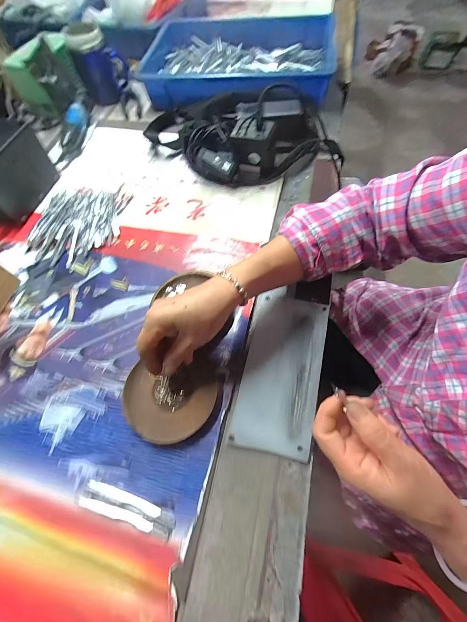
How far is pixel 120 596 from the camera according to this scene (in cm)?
25.4

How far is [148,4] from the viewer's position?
2.129 ft

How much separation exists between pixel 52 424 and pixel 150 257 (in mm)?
273

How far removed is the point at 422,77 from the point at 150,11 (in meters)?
1.934

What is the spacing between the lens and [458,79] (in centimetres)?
174.7

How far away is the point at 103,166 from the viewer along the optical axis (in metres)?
0.544

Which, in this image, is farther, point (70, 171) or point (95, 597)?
point (70, 171)

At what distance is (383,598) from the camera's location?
2.280ft

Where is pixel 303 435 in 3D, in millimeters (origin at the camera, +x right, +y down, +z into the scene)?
(80, 141, 299)

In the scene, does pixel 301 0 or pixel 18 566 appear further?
pixel 301 0

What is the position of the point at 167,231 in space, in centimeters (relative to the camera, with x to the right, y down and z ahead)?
(-11.8, -14.2, 46.5)

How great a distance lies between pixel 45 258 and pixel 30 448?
0.975 feet

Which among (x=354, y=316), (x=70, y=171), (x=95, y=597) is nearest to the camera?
(x=95, y=597)

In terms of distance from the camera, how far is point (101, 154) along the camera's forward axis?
1.845ft

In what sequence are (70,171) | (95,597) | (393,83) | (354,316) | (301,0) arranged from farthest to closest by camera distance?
1. (393,83)
2. (301,0)
3. (70,171)
4. (354,316)
5. (95,597)

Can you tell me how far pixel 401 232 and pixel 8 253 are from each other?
59.8cm

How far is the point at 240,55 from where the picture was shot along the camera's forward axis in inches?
25.48

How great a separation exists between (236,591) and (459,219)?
407 millimetres

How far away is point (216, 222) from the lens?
0.460 metres

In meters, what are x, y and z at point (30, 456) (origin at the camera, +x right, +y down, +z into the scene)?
(-0.245, 0.176, 0.318)

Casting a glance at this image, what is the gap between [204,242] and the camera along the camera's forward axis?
442mm

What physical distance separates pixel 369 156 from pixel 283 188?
1.341 metres

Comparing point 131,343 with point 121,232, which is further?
point 121,232
